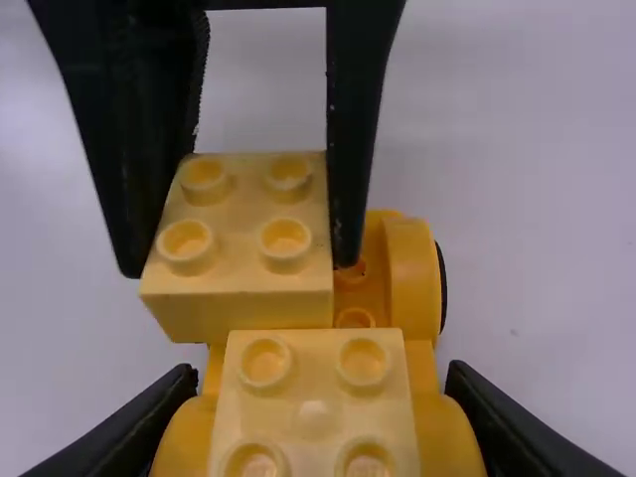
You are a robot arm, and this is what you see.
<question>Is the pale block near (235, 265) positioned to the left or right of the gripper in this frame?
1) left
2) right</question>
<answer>1) left</answer>
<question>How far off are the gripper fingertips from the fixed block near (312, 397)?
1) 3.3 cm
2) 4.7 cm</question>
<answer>1) 3.3 cm</answer>
